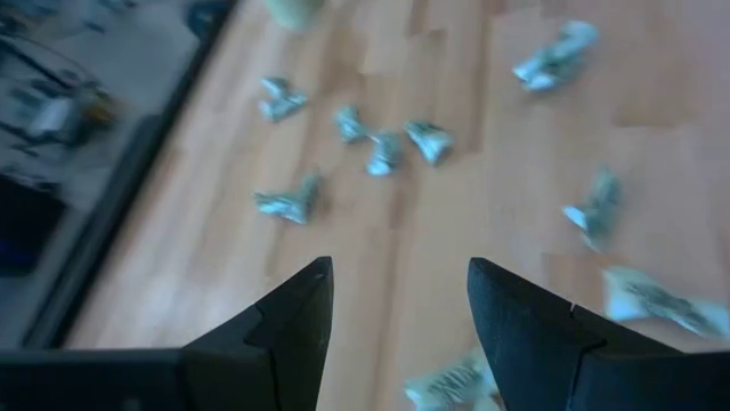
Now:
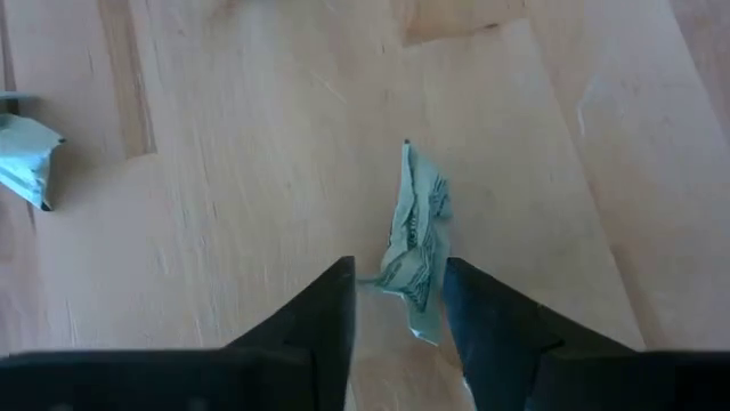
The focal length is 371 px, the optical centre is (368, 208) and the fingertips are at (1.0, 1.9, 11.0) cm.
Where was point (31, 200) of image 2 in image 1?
[429, 161]
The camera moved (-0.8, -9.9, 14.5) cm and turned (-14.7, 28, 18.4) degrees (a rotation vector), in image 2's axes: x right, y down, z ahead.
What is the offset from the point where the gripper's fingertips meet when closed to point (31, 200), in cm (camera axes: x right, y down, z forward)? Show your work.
Same point in image 1: (429, 161)
Lens distortion: small
With the camera's turn undone = (429, 161) rotated by (14.7, -28, -18.4) degrees = (204, 65)
Disparity in x = 204 - 31 = 173 px
Pixels from centre = 204 - 368 = -164 px
Depth = (focal length * move right - pixels from centre * move ahead) / disparity = (371 * (-0.8) - (-164) * 14.5) / 173 = (-296.8 - (-2378)) / 173 = 2081.2 / 173 = 12.0 cm
Right of the camera ≈ -11.1 cm
Down from the camera ≈ -0.3 cm
From the fingertips = (right, down, depth) - fingertips = (-11.1, -0.3, 12.0) - (1.0, 1.9, 11.0) = (-12.1, -2.2, 1.0) cm
Between the fingers? no
